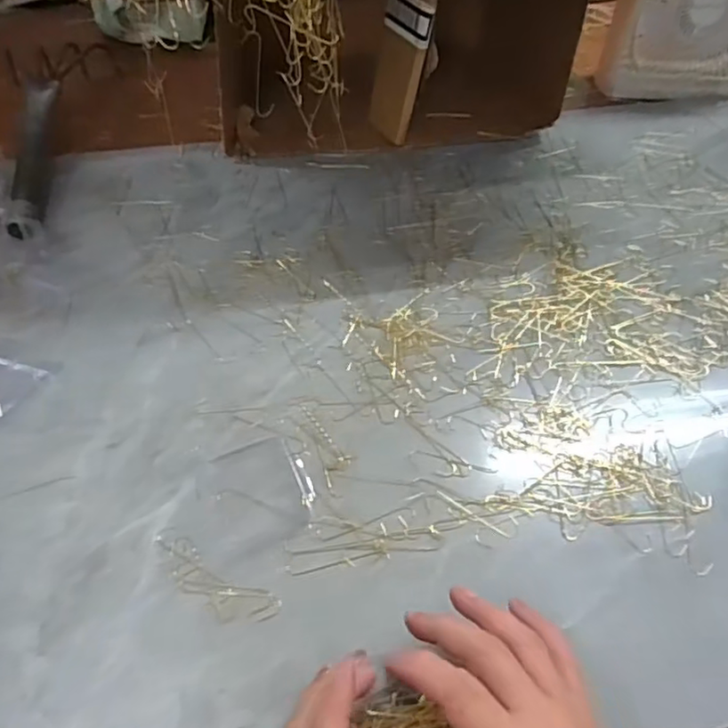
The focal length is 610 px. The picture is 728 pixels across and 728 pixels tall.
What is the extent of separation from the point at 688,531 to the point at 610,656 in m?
0.100

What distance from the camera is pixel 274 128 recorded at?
0.667 metres

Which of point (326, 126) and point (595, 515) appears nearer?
point (595, 515)

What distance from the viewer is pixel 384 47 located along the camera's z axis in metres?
0.611

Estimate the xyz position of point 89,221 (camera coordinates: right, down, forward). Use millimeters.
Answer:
(-252, -133, 571)

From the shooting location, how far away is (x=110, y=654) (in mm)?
354

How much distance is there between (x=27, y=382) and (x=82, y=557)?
15.6 centimetres

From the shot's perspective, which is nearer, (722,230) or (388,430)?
(388,430)

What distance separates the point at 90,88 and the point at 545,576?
754 mm

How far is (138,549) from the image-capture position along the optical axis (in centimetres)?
39.0

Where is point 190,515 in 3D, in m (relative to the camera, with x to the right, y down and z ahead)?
(-0.112, 0.098, 0.403)

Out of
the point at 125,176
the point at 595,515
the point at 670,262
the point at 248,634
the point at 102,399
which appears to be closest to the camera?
the point at 248,634

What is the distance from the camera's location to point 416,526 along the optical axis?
395 mm

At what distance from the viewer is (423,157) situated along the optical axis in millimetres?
647

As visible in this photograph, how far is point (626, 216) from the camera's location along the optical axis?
0.590m

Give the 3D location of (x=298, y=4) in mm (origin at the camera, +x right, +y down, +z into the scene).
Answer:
(-42, -237, 395)

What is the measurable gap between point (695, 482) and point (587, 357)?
0.401 ft

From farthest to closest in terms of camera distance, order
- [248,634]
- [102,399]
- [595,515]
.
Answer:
[102,399]
[595,515]
[248,634]

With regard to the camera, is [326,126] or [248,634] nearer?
[248,634]

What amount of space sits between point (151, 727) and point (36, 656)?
0.258 feet

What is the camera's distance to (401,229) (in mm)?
571

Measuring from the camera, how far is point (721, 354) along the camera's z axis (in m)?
0.481

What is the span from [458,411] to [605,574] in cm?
14.5
